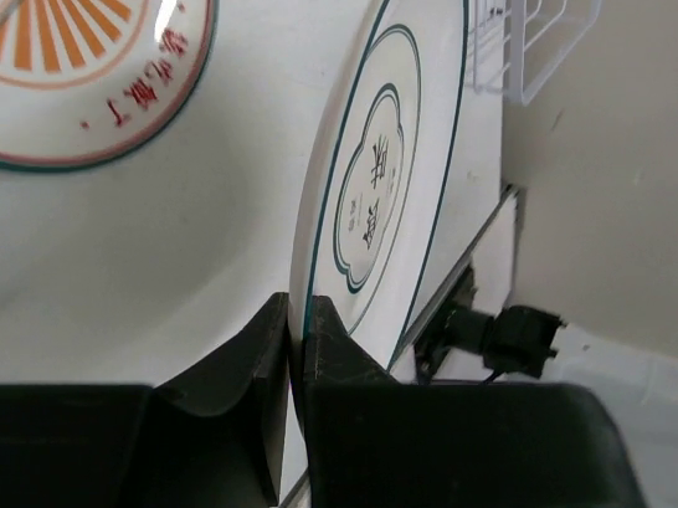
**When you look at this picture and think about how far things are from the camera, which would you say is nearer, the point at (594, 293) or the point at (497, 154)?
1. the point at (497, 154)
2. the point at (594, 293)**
1.

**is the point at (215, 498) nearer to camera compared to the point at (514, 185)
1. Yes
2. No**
1.

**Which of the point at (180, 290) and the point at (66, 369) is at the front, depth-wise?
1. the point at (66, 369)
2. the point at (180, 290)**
1.

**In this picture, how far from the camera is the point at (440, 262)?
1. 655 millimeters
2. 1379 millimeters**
1.

